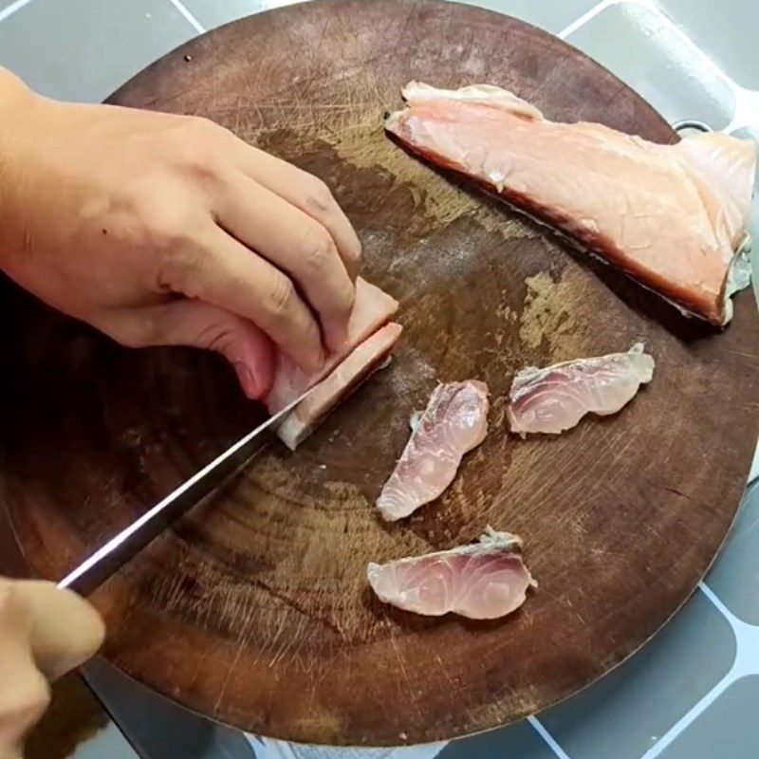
Input: How far is the kitchen knife @ <166, 511> from where the picture was taken, in inches?
Output: Roughly 30.4 inches.
Input: how far between the kitchen knife @ <166, 511> and the raw fish fillet @ <457, 579>
Report lengths in inches.
Output: Roughly 5.9 inches.
Input: Please report the distance between the lens and the raw fish fillet @ <457, 579>. Report lengths in inches.
Output: Roughly 30.0 inches.
Input: Is the surface at <183, 27> nearer to the point the photo was taken from than the surface at <715, 201>? Yes or no?
Output: No.
Input: Is the surface at <290, 104> in front of the surface at <239, 297>, as seen from the camera? Yes or no?
Output: No.
Input: Measure the surface at <183, 27> to the surface at <715, 201>, straight line. Report lengths in inches.
Output: Roughly 14.7 inches.
